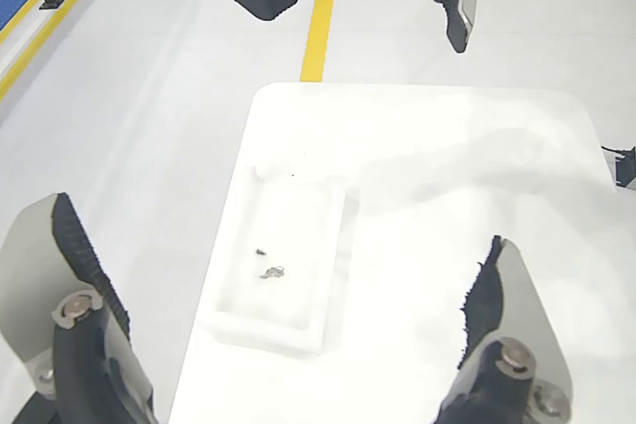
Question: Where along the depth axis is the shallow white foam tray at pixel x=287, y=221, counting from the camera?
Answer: That's 574 millimetres.

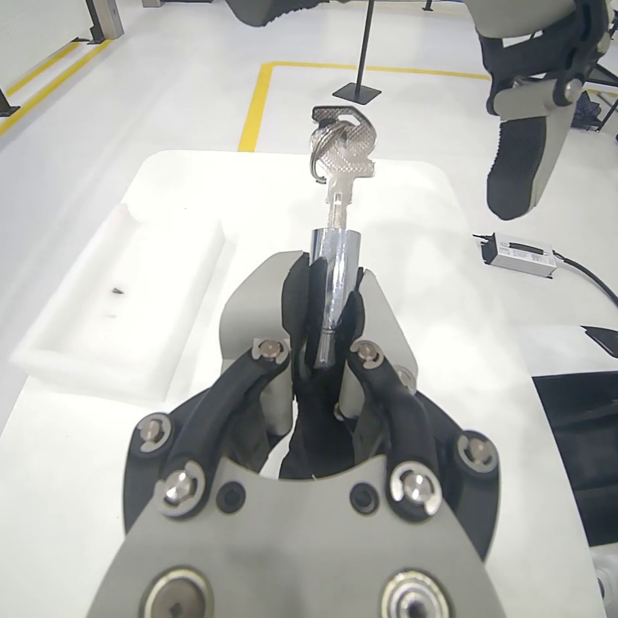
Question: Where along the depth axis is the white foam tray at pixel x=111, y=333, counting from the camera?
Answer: That's 372 millimetres.

